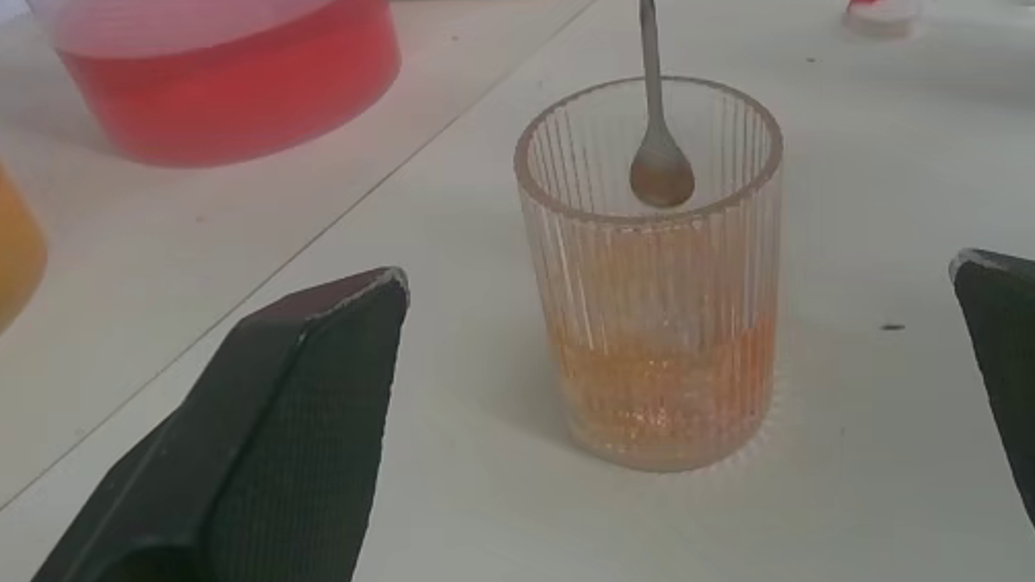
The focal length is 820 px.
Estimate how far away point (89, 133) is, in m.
0.456
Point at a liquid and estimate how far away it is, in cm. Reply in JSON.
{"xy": [221, 52], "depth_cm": 36.7}
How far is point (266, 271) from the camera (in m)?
0.341
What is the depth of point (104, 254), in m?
0.367
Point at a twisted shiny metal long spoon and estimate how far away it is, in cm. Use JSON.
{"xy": [660, 170], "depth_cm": 23.8}
